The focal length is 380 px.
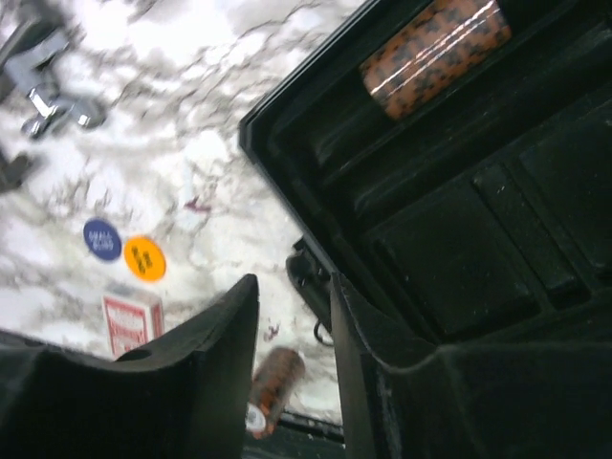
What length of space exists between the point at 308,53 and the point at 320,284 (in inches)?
6.50

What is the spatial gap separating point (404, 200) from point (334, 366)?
0.172 metres

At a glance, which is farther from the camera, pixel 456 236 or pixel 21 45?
pixel 21 45

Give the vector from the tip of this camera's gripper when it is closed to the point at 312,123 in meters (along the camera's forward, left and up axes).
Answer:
(0.085, -0.008, 0.087)

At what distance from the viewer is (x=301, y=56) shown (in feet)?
0.833

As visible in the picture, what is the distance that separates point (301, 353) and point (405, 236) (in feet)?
0.517

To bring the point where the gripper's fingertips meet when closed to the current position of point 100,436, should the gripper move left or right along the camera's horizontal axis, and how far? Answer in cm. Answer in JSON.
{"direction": "left", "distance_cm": 1.8}

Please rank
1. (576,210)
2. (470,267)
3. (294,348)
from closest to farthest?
(576,210) < (470,267) < (294,348)

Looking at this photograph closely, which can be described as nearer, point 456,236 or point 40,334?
point 456,236

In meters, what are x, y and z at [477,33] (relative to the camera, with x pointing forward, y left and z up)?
(0.177, -0.081, 0.095)

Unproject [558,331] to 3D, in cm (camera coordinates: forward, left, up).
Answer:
(23.3, -15.7, -6.2)

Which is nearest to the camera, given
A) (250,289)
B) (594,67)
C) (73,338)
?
(250,289)

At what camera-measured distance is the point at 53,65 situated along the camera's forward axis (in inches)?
12.98

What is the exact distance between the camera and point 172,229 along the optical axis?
34.9cm

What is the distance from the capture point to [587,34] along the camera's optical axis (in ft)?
0.609

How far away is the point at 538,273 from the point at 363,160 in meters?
0.131

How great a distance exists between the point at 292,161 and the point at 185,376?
0.193 metres

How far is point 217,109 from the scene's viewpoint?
290 mm

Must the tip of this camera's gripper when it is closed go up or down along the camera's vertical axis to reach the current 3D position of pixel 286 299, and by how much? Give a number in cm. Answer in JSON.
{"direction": "down", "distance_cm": 4.0}

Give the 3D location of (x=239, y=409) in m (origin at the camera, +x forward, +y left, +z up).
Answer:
(0.102, 0.019, -0.049)

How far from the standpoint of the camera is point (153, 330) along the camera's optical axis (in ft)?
1.263

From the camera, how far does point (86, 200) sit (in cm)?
37.6

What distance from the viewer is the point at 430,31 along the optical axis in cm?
18.3

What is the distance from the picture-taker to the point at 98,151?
0.348 metres

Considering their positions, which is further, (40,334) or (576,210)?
(40,334)

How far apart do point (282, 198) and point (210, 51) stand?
13.3 centimetres

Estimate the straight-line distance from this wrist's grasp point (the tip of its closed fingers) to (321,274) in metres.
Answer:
0.135
